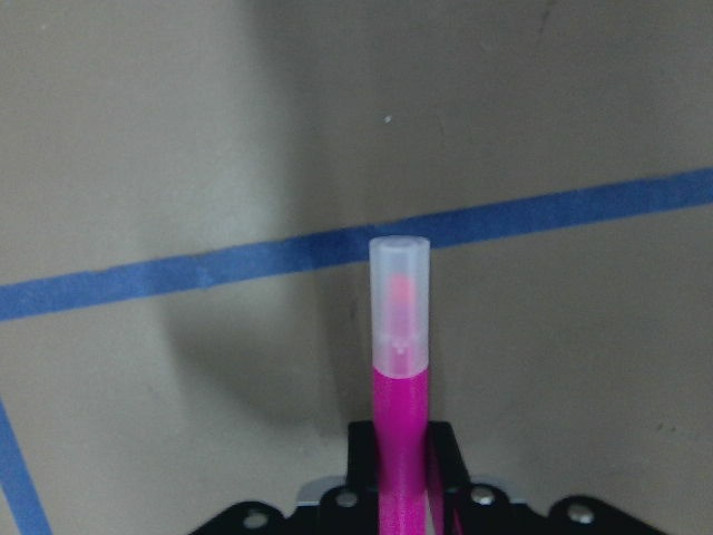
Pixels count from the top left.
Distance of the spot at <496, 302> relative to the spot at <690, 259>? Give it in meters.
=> It comes to 0.056 meters.
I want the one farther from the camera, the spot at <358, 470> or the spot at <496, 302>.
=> I'd go with the spot at <496, 302>.
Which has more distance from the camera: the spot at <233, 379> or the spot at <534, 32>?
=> That would be the spot at <233, 379>.
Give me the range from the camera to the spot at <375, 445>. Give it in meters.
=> Roughly 0.142 meters from the viewpoint.
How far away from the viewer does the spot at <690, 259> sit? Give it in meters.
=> It's 0.147 meters away.
